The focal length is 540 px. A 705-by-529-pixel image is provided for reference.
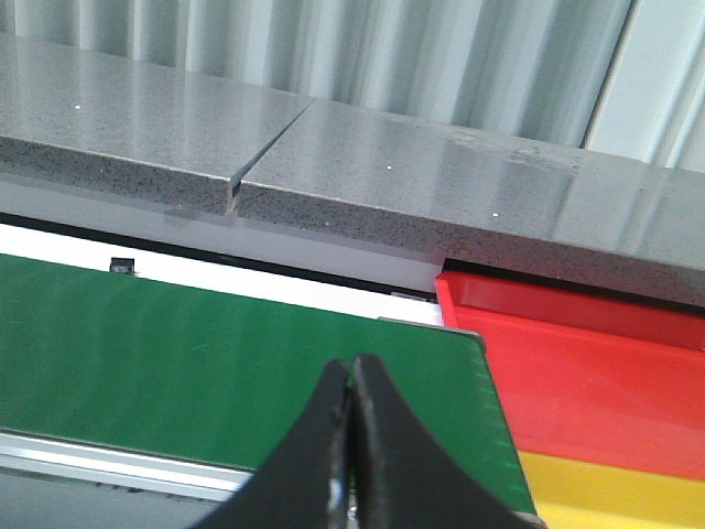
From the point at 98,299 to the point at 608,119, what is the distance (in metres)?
0.977

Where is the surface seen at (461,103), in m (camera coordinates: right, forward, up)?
(0.221, 1.076, 0.294)

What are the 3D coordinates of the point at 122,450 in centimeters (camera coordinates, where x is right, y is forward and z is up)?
(-10.0, 24.3, -8.8)

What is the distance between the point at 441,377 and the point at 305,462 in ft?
0.890

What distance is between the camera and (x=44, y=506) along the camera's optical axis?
0.254m

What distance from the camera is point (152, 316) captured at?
33.6 centimetres

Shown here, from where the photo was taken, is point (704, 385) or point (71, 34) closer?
point (704, 385)

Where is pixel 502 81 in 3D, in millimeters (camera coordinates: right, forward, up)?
(292, 1039, 325)

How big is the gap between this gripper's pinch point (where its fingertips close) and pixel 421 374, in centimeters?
22.5

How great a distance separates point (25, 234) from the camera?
0.549 meters

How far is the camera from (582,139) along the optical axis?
105.7 cm

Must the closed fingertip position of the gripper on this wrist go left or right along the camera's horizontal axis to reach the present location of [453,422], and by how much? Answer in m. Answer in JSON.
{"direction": "right", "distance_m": 0.054}

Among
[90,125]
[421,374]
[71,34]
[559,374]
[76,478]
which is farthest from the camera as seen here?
[71,34]

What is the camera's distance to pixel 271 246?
0.559 metres

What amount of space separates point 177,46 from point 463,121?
0.589 meters

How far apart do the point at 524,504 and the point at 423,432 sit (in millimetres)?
207

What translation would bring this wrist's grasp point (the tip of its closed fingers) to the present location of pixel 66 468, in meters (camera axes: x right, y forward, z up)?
(-0.128, 0.126, -0.064)

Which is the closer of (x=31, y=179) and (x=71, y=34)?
(x=31, y=179)

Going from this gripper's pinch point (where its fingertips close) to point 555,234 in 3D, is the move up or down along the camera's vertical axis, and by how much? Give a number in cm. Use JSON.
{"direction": "up", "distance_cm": 4.9}

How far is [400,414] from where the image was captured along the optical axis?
88 millimetres

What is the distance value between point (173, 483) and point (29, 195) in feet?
1.384

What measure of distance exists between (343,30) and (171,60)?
35.2cm

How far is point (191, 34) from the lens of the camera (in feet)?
3.463

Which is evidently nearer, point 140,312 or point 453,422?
point 453,422

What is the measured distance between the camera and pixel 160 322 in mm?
333

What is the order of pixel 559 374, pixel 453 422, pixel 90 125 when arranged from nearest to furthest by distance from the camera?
pixel 453 422, pixel 559 374, pixel 90 125

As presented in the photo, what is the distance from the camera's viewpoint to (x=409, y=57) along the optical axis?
3.526 ft
